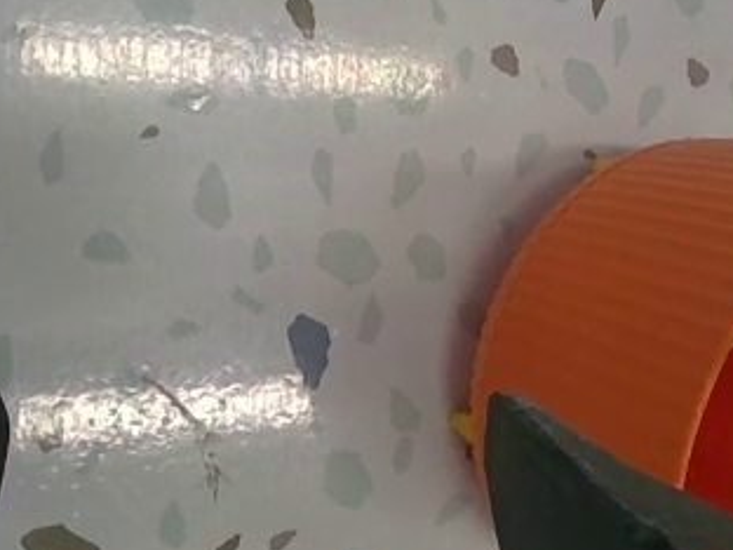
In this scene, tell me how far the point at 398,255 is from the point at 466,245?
0.92 inches

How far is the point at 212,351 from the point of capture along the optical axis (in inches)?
9.58

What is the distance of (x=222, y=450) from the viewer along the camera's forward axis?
0.817 ft

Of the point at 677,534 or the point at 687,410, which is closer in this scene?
the point at 677,534

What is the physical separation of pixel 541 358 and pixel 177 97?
4.42 inches

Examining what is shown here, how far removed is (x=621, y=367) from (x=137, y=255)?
4.70 inches

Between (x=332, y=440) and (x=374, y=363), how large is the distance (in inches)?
1.00

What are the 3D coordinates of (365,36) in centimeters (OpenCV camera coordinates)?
(-0.1, -6.6, 25.1)

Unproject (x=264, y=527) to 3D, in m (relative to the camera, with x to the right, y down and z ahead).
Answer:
(-0.029, 0.071, 0.259)

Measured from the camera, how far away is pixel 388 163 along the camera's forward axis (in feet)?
0.855

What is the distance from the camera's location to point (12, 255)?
0.215m

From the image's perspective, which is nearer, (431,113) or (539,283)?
(539,283)

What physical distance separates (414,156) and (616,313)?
7.7cm

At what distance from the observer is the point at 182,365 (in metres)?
0.240

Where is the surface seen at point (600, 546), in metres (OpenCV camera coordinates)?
(0.024, 0.028, 0.098)

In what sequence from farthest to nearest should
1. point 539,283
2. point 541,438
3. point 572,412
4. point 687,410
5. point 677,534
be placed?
point 539,283, point 572,412, point 687,410, point 541,438, point 677,534

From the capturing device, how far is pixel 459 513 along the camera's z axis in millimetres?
292

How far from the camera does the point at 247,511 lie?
0.255m

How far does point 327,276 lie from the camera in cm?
25.6

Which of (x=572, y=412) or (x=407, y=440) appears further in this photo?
(x=407, y=440)

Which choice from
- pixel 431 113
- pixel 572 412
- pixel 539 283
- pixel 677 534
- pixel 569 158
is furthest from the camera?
pixel 569 158

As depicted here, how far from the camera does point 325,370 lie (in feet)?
0.855

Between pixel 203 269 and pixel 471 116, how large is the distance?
0.303 feet
